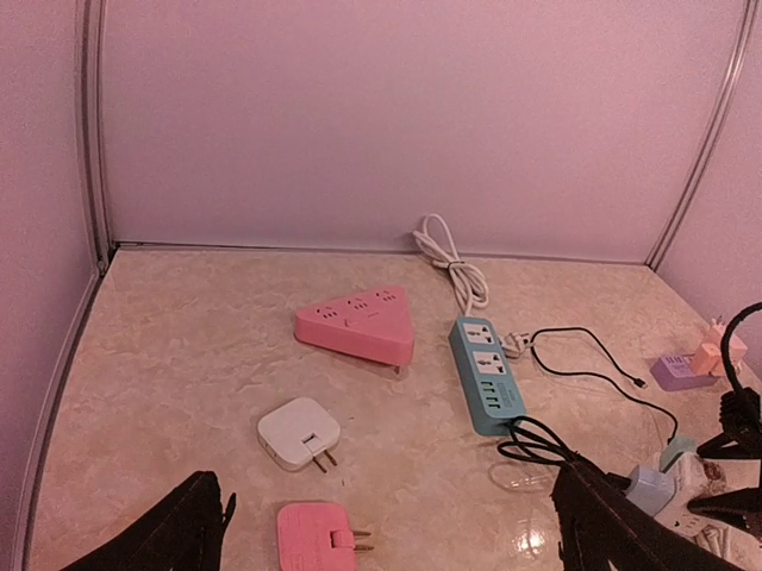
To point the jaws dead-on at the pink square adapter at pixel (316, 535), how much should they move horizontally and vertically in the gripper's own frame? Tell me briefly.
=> Move 5.0 centimeters to the left and 20.2 centimeters down.
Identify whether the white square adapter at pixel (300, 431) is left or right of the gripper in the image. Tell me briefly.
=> The answer is left.
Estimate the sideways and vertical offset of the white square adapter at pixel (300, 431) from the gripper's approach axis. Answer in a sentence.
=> Move the gripper 7.2 centimeters to the left and 18.2 centimeters down.
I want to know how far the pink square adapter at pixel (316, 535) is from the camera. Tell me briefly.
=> That's 27.5 centimeters.
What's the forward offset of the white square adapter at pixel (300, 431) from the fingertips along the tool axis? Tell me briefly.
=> Close to 19.8 centimeters.
